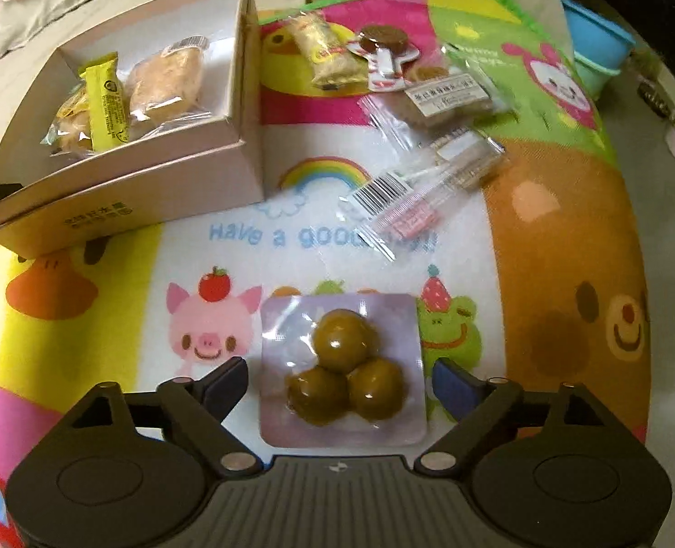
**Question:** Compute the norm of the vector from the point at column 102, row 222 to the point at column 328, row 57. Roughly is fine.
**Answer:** 185 millimetres.

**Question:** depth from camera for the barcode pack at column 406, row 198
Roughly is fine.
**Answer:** 185 millimetres.

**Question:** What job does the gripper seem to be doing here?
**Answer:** Packing snacks into a box

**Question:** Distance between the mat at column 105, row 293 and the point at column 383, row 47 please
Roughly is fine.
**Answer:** 262 millimetres.

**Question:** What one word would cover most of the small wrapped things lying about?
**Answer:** Snacks

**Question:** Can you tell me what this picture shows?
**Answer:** A black gripper is over a pack of three round brownish-green items on a colourful cartoon cloth, with an open box and wrapped snacks nearby.

